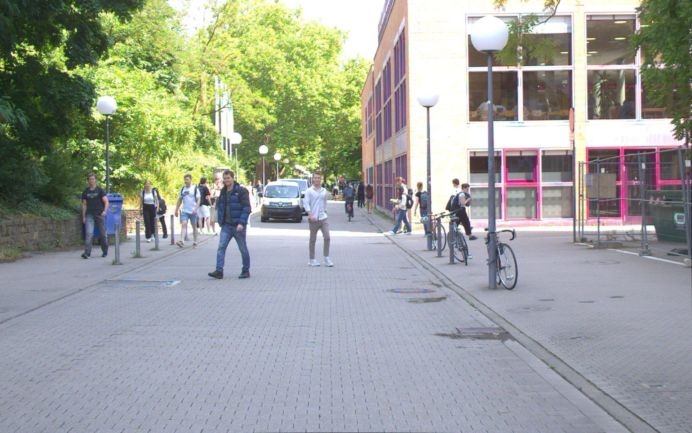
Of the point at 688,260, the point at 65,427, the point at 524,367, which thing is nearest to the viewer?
the point at 65,427

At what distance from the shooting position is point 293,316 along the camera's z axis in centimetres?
1484

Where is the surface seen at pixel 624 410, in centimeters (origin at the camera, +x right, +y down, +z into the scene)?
(193, 135, 846)

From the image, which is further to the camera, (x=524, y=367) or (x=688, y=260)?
(x=688, y=260)

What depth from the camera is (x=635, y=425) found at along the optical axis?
794 centimetres

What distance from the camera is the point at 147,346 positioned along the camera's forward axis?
39.2 ft

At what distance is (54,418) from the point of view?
323 inches

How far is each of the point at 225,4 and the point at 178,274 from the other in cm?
5685

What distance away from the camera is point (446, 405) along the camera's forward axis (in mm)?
8787

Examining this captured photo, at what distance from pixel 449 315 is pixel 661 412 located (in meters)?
6.78

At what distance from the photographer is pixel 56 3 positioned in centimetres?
2751

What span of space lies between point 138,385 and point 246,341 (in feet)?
9.74

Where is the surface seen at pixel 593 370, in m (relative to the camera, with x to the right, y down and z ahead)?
(2.05, 1.29, 10.14)

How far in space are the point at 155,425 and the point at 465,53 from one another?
35.9 m

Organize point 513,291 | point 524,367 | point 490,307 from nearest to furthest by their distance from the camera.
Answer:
point 524,367
point 490,307
point 513,291

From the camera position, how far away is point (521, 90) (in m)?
52.9

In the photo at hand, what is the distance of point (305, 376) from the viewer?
1010cm

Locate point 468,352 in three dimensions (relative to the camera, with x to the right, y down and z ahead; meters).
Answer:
(1.18, 1.32, 11.69)

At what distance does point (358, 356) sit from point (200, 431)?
358 cm

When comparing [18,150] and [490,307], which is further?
[18,150]

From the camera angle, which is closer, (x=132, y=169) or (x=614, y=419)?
(x=614, y=419)

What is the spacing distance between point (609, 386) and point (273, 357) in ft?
10.5

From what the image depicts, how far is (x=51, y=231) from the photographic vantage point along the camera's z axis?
29.9m
